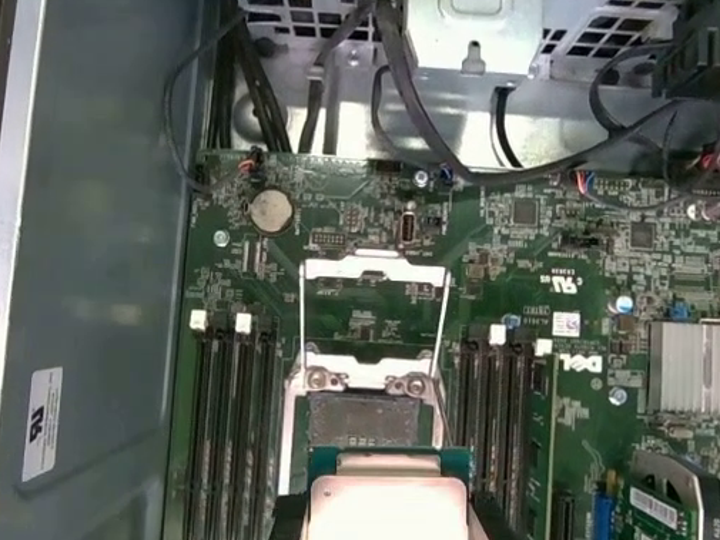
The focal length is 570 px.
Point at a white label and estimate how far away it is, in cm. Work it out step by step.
Location: (39, 459)
Edge pixels: (38, 475), (47, 369)
Size in pixels = sqrt((47 - 38)**2 + (475 - 369)**2) = 106 px
Physical size ~ 3.0 cm
Distance from the camera = focal length * physical size / size in pixels = 570 * 3.0 / 106 = 16.1 cm
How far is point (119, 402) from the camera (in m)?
0.212
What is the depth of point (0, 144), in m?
0.124
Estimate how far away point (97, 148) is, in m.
0.183
